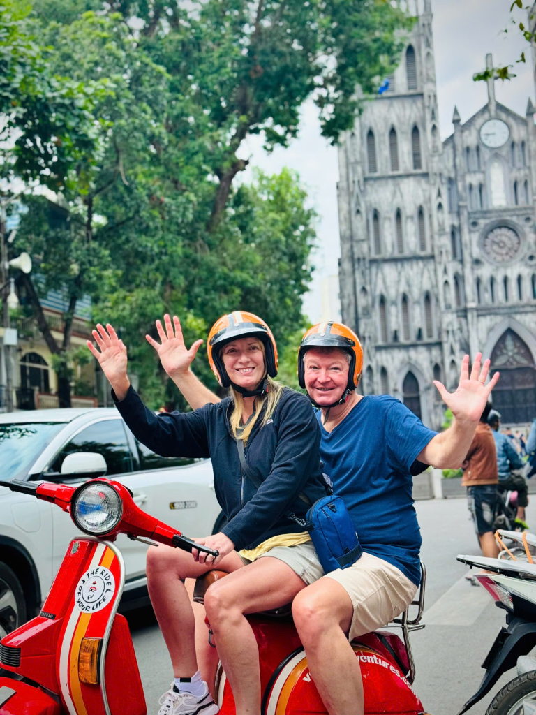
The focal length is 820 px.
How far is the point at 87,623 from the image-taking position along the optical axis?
282 cm

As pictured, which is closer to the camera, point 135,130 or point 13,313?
point 135,130

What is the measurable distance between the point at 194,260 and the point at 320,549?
65.2 ft

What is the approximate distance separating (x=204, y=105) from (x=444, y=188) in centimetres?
3220

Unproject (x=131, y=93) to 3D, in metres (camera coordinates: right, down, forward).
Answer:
(-3.09, -5.97, 18.61)

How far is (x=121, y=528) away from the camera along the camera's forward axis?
2836 mm

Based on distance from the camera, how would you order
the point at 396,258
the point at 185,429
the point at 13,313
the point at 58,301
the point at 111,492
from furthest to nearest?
the point at 396,258 > the point at 58,301 > the point at 13,313 > the point at 185,429 > the point at 111,492

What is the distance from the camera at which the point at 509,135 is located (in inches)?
2168

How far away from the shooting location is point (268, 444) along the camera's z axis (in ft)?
10.5

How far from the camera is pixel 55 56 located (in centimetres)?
1822

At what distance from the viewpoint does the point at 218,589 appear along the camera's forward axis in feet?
9.38

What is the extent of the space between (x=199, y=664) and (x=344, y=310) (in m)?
50.6

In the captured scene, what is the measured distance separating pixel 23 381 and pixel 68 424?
23691 millimetres

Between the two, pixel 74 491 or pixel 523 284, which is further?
pixel 523 284

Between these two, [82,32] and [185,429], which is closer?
[185,429]

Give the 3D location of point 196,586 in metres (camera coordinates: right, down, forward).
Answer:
(-0.27, 0.88, 3.15)

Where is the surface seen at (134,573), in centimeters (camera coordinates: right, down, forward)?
(-97, 157, 599)

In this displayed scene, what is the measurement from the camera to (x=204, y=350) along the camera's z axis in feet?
78.9

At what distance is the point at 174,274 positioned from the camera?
2091 centimetres

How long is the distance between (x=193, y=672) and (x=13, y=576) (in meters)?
2.16

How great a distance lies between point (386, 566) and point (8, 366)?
19.0m

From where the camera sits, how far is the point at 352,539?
10.2 ft

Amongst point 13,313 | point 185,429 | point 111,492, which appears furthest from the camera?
point 13,313
